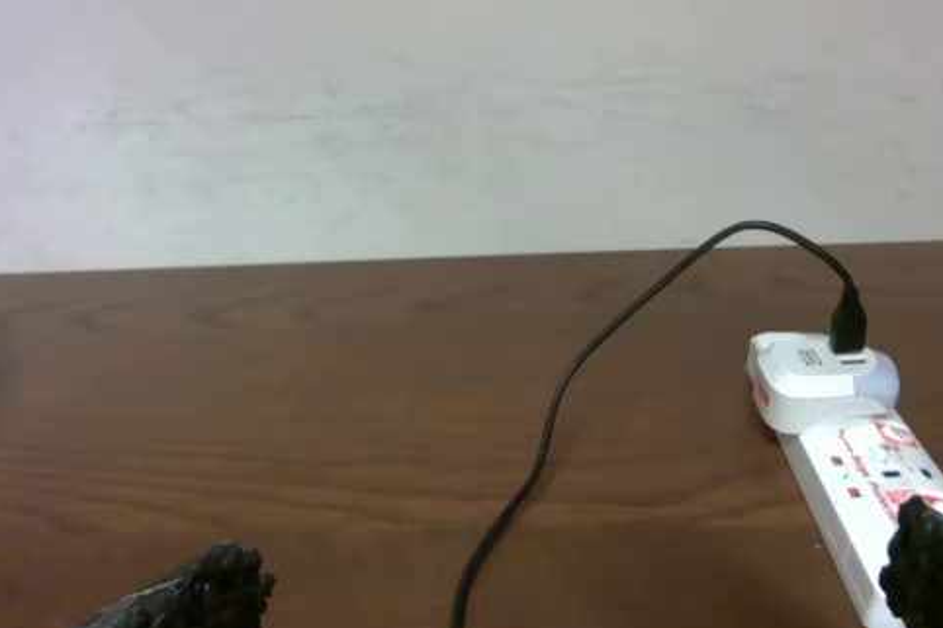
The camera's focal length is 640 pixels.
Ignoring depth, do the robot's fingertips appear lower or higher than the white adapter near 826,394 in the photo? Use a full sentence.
In the photo, the robot's fingertips appear lower than the white adapter near 826,394.

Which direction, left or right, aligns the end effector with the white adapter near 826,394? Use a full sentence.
To bring the tool in line with the white adapter near 826,394, nudge it right.

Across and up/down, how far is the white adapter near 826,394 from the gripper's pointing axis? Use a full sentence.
Aligning the claw with the white adapter near 826,394 in the end effector's frame takes 140 mm to the right and 84 mm down.

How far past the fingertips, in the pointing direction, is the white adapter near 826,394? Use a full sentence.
Depth-wise, along the approach, the white adapter near 826,394 lies in front of the fingers by 214 mm.

